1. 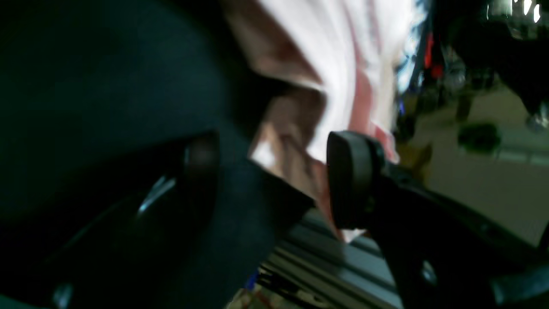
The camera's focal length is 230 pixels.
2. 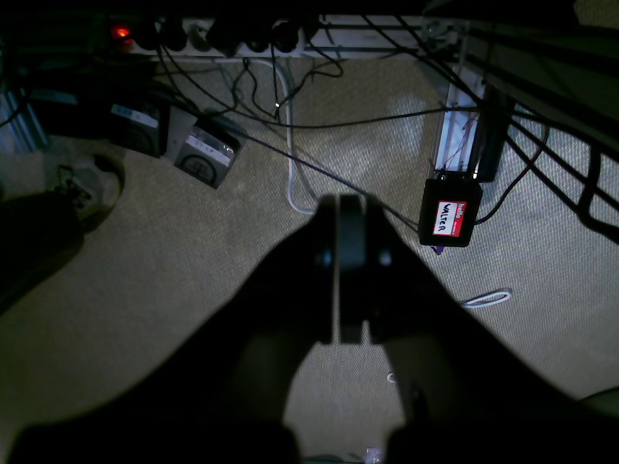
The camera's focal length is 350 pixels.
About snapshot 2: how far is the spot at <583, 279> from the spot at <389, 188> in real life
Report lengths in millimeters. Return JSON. {"result_mm": 463}
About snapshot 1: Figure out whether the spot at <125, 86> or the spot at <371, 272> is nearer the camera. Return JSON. {"result": "spot at <125, 86>"}
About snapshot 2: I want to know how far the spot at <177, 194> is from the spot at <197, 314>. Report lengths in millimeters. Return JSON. {"result_mm": 317}
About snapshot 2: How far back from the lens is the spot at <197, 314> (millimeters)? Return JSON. {"result_mm": 865}
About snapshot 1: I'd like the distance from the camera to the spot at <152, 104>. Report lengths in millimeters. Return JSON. {"result_mm": 97}
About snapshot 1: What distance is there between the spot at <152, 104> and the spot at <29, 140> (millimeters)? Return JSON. {"result_mm": 40}
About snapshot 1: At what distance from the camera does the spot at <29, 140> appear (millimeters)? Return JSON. {"result_mm": 72}
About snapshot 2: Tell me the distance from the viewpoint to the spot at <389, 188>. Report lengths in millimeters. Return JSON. {"result_mm": 641}
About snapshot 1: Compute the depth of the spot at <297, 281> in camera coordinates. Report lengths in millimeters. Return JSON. {"result_mm": 290}
